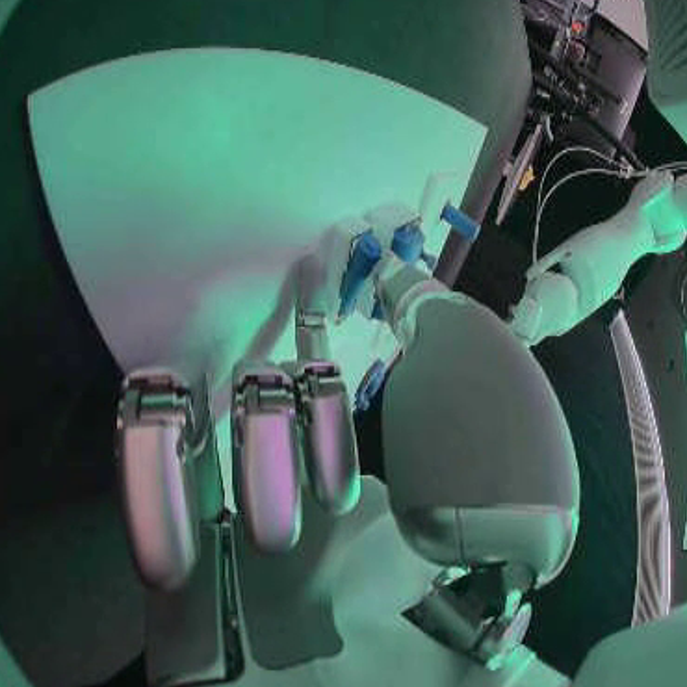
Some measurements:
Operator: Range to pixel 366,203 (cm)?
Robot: Approx. 14.0 centimeters
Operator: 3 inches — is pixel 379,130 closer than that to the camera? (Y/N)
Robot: N
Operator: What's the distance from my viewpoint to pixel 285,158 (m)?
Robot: Approx. 0.085 meters
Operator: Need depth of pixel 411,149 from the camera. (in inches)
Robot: Approx. 5.7 inches
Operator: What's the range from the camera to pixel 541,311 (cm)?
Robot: Approx. 32.4 centimeters
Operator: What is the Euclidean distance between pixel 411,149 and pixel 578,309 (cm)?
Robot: Approx. 38.5 centimeters
